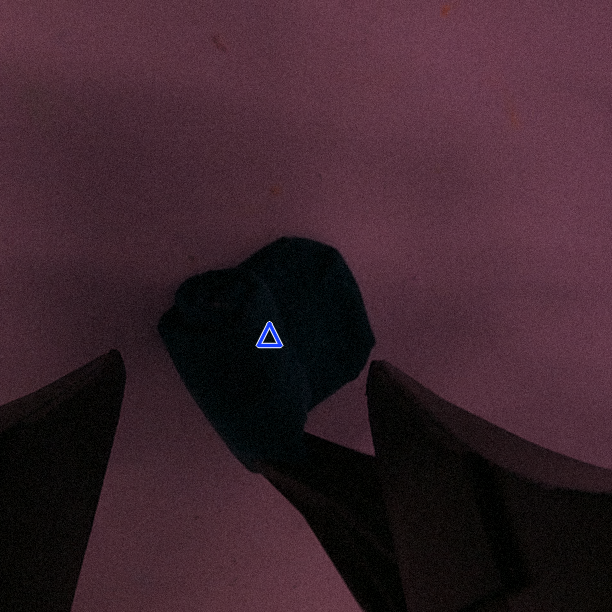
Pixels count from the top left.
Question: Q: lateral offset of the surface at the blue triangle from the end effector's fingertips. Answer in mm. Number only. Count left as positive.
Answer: -7

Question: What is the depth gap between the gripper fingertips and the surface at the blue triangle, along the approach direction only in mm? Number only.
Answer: 29

